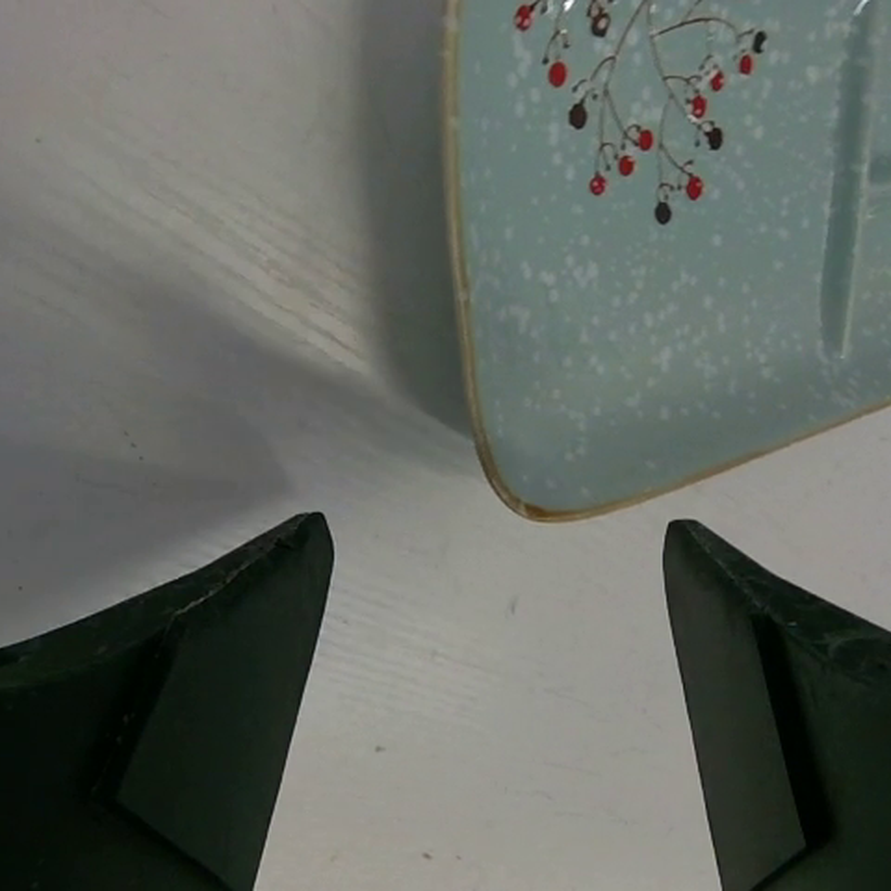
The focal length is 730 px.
(1) What is the depth gap between the gripper fingertips and the mint-green dotted rectangular plate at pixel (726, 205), along the approach direction only? I need it in centimetres. No need to be exact. Answer in JSON.
Solution: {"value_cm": 10}
(2) quick check: the mint-green dotted rectangular plate left or right of the tool tip
Answer in JSON.
Solution: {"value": "right"}
